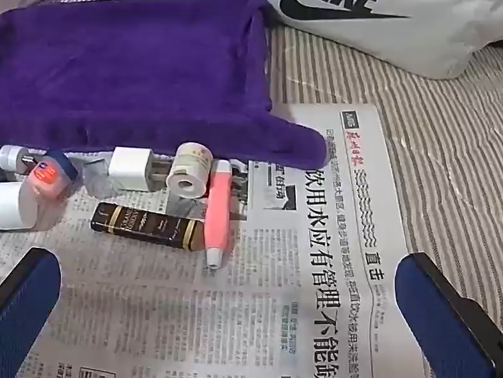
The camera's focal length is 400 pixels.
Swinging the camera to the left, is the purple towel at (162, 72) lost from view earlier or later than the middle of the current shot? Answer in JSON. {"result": "later"}
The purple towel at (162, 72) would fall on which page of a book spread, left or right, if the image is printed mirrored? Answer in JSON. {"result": "right"}
